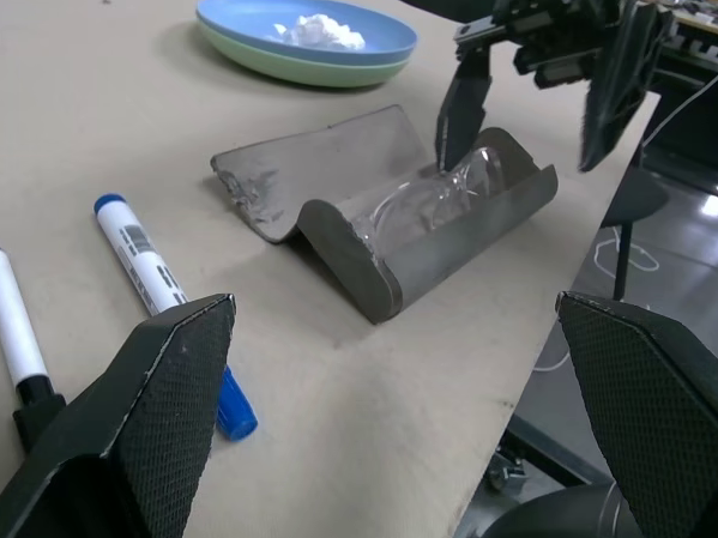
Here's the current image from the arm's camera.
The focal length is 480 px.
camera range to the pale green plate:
300 millimeters
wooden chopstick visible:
No
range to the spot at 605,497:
400 millimeters
